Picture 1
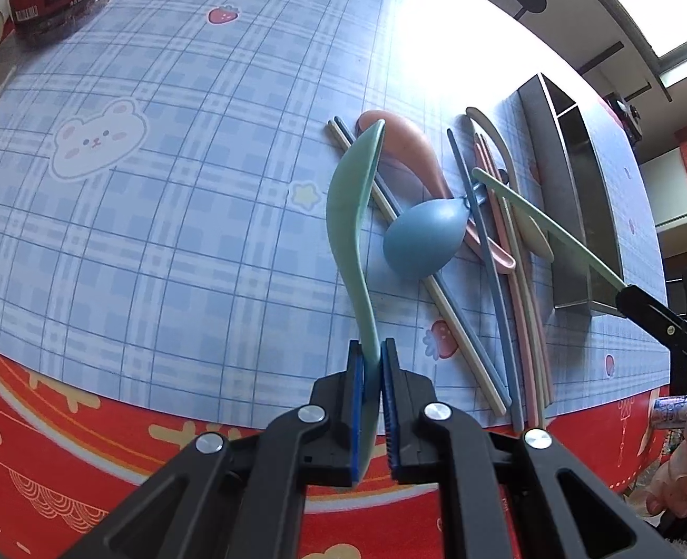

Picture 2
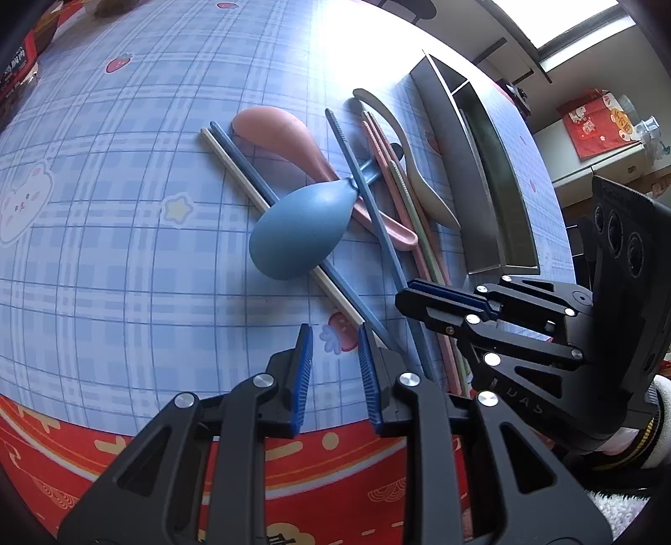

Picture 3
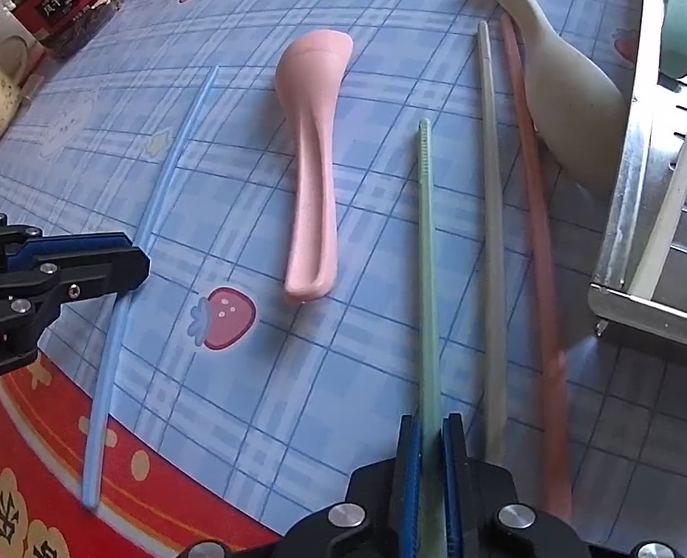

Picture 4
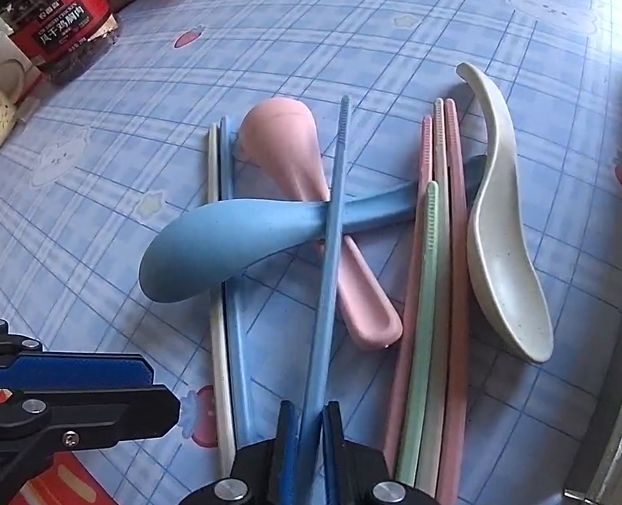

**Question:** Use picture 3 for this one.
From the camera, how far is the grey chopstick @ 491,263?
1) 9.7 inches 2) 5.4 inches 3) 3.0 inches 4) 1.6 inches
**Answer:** 2) 5.4 inches

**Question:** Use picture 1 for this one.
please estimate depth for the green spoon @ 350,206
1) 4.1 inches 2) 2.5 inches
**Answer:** 1) 4.1 inches

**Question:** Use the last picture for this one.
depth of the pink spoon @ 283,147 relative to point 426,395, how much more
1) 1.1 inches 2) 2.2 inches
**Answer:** 2) 2.2 inches

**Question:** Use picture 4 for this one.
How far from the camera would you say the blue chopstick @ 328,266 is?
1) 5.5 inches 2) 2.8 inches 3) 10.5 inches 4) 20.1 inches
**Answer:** 1) 5.5 inches

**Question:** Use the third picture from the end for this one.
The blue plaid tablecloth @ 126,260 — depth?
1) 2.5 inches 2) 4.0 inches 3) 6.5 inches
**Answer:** 2) 4.0 inches

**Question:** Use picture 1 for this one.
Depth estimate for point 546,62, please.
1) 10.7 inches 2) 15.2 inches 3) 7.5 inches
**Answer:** 2) 15.2 inches

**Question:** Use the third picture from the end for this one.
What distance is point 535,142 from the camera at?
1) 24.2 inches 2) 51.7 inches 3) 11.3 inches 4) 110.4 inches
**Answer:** 2) 51.7 inches

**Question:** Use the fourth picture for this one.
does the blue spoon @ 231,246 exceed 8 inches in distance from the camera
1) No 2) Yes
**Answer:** 1) No

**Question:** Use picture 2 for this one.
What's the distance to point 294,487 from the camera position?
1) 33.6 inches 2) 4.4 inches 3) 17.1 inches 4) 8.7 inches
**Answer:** 2) 4.4 inches

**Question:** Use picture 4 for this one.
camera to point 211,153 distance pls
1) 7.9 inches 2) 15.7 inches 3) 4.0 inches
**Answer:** 1) 7.9 inches

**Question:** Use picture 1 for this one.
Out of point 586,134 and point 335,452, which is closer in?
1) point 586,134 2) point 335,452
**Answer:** 2) point 335,452

